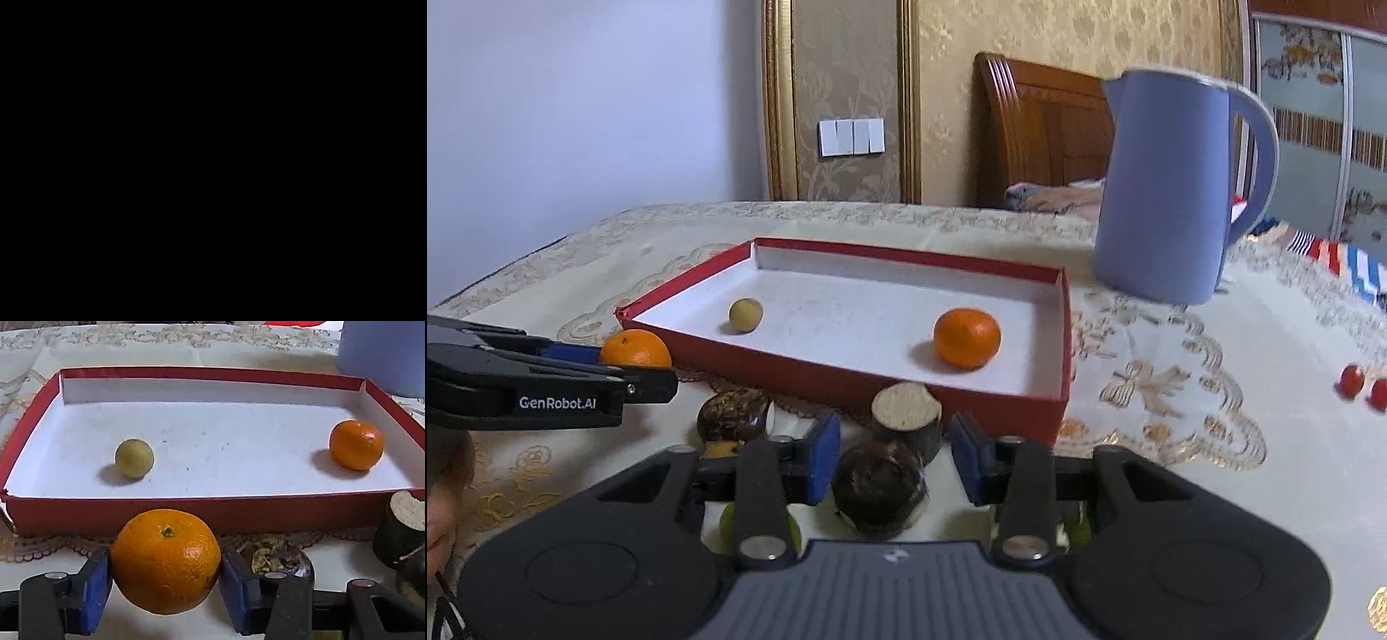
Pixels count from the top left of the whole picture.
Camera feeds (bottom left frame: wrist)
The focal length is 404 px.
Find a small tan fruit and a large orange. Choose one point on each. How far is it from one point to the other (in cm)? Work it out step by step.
Small tan fruit: at (135, 458), depth ≈ 26.7 cm
Large orange: at (166, 562), depth ≈ 13.1 cm
Gap in the image plane ≈ 4.0 cm
Depth gap = 26.7 - 13.1 = 13.6 cm
Total distance = √(gap in the image plane² + depth gap²) = √(4.0² + 13.6²) = 14.2 cm
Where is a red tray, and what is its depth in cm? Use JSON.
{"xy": [223, 513], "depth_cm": 21.7}
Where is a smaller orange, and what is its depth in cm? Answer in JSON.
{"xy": [356, 445], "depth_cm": 27.8}
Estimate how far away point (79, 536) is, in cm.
22.6
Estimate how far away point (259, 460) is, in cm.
30.1
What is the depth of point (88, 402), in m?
0.373
